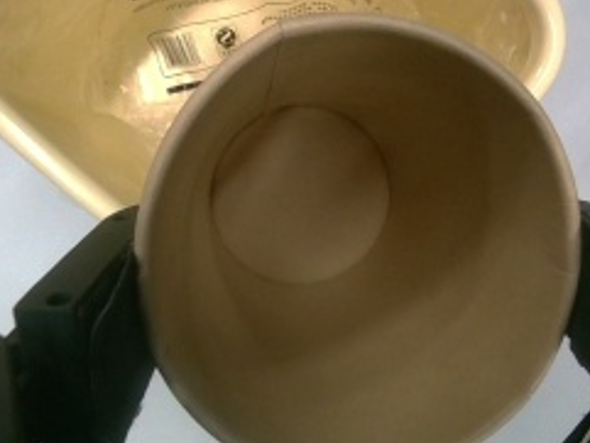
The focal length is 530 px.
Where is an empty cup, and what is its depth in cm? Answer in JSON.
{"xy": [356, 236], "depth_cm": 15.6}
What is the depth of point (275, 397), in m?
0.088
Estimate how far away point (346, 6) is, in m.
0.266
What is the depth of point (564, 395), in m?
0.371
